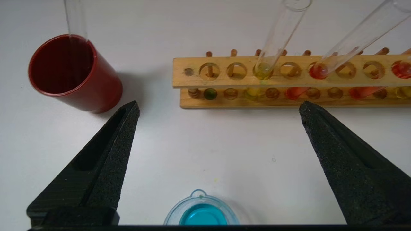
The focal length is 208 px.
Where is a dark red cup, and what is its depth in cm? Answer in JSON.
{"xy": [72, 72], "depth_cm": 29.8}
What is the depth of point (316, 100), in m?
0.299
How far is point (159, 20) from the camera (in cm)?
36.6
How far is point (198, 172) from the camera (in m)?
0.288
